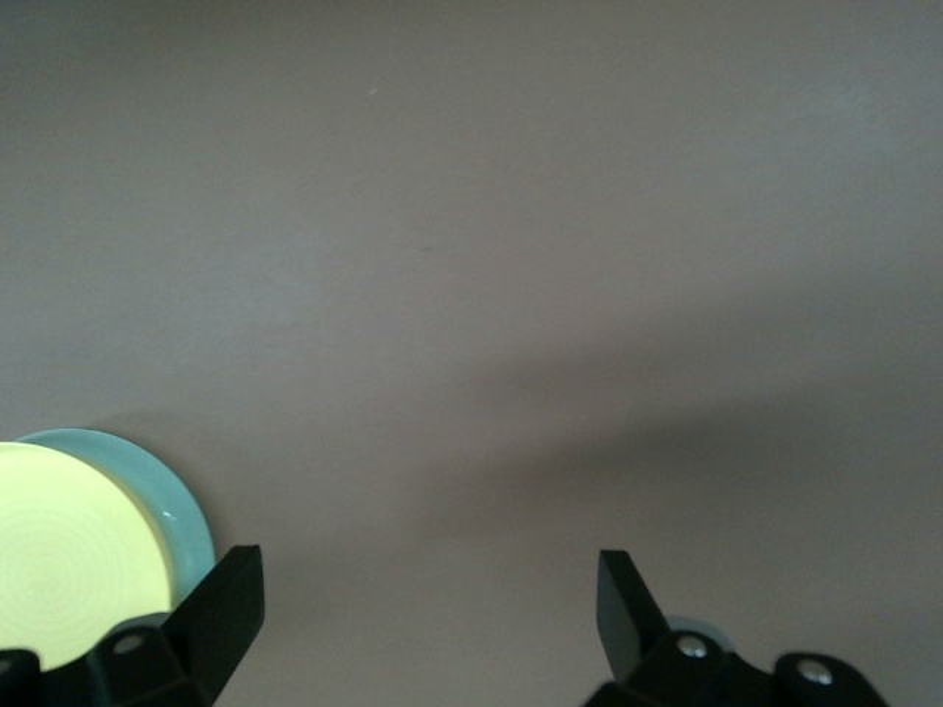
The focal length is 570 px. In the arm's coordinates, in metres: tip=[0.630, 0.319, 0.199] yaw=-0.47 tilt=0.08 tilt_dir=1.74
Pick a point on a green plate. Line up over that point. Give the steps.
Green plate: pixel (176, 503)
Going straight down, the gripper lands at: (470, 434)
Offset right in the image: about -0.181 m
Offset up in the image: about -0.038 m
Image right, in the arm's axes = (cos(yaw), sin(yaw)) = (cos(-0.47), sin(-0.47)) = (0.892, -0.453)
Image up, in the arm's axes = (-sin(yaw), cos(yaw)) = (0.453, 0.892)
Move = offset right * image right + offset up * image up = -0.181 * (0.892, -0.453) + (-0.038) * (0.453, 0.892) = (-0.179, 0.048) m
Goal = tip + move = (0.630, 0.319) + (-0.179, 0.048) = (0.451, 0.367) m
Distance to move = sqrt((-0.179)^2 + 0.048^2) = 0.185 m
Lined up before moving (within 0.02 m)? 0.185 >= 0.02, so no
